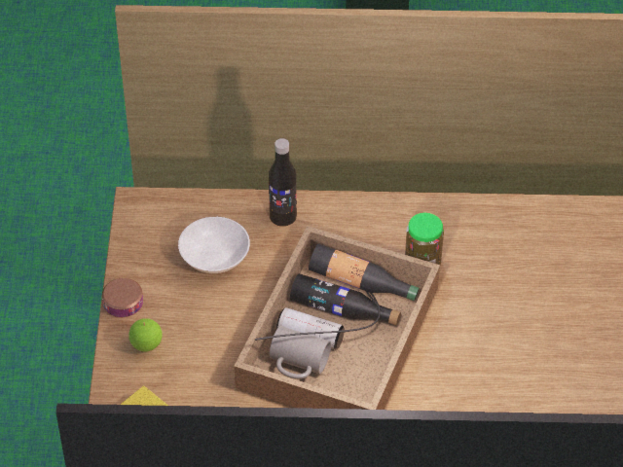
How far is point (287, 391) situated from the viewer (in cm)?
359.0

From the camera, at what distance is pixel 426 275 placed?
12.428ft

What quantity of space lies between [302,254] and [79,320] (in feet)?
4.097

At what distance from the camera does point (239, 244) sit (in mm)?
3877

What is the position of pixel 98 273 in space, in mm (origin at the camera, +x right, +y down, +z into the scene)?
(-592, 112, 4993)

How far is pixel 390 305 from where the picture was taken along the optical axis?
378.9cm

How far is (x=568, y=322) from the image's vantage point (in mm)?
3764

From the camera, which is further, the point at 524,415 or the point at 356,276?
the point at 356,276

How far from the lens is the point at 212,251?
12.742ft

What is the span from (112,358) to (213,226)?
15.45 inches

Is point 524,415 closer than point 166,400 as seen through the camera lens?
Yes

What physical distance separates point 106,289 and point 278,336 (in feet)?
1.365

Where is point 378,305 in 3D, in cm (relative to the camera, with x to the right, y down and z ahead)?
(13.8, 15.0, 372.3)

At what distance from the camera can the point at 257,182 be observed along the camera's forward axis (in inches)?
174.91

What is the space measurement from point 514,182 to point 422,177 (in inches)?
8.90

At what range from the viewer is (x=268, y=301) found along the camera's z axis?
3.704 meters

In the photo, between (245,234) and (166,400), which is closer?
(166,400)
